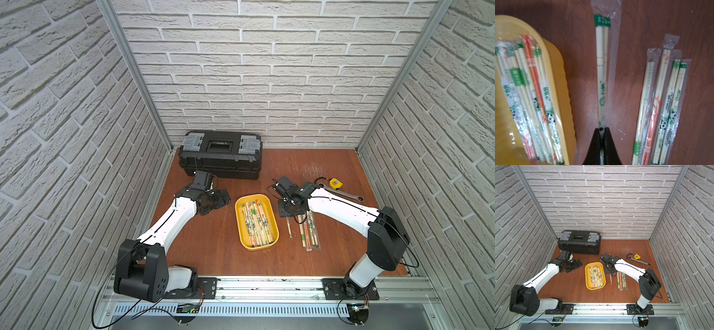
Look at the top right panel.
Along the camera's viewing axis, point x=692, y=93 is 0.174 m out.
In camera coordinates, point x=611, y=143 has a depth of 0.073 m.
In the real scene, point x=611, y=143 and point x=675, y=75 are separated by 0.161 m, point to point.
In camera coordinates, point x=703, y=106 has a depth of 0.178 m.
